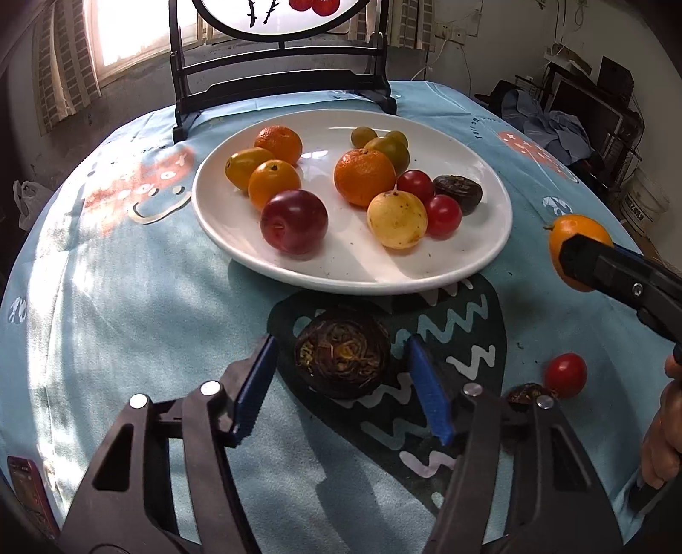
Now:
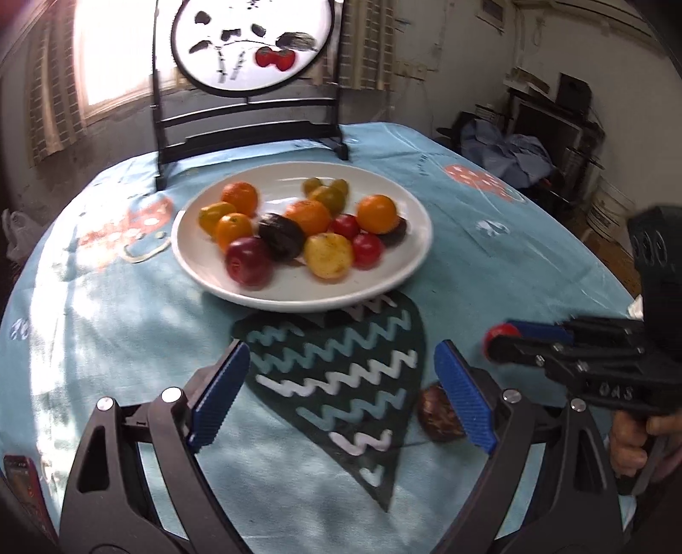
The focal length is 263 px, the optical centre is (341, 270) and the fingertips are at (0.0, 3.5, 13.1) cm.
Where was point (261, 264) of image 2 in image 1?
[314, 226]
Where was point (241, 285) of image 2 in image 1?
[284, 254]
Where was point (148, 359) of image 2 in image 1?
[159, 350]
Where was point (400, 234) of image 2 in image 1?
[474, 200]
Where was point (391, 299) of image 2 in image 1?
[469, 281]
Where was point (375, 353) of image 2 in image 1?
[452, 349]
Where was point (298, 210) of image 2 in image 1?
[355, 160]
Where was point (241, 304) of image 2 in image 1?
[283, 280]
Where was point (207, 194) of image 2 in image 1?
[235, 141]
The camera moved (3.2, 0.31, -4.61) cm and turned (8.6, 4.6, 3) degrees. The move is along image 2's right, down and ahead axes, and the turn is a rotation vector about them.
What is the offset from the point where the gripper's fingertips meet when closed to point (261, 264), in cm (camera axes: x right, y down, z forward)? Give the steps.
In image 1: (314, 226)
Lens distortion: small
Without the rotation = (314, 226) rotated by (-8.6, -4.6, -3) degrees = (292, 268)
Disparity in x = 292 - 261 = 31 px
Pixels from centre = 292 - 341 = -49 px
Depth = (focal length × move right - pixels from centre × move ahead) / disparity = (263 × 3.2 - (-49) × (-4.61)) / 31 = (841.6 - 225.89) / 31 = 615.71 / 31 = 19.9 cm
Right of the camera ≈ -6.2 cm
Down from the camera ≈ -0.5 cm
From the fingertips = (right, down, depth) - fingertips = (-6.2, -0.5, 19.9) - (0.0, 3.5, 13.1) = (-6.2, -4.0, 6.8) cm
If I closed now, would that point be between the fingertips? no
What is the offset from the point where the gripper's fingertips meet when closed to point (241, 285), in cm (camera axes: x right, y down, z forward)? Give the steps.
In image 1: (284, 254)
Lens distortion: too large to triangulate
Estimated depth ≈ 20.3 cm
Right of the camera ≈ -8.1 cm
Down from the camera ≈ 1.2 cm
From the fingertips = (right, down, depth) - fingertips = (-8.1, 1.2, 20.3) - (0.0, 3.5, 13.1) = (-8.1, -2.3, 7.2) cm
If I closed now, would that point be between the fingertips? no
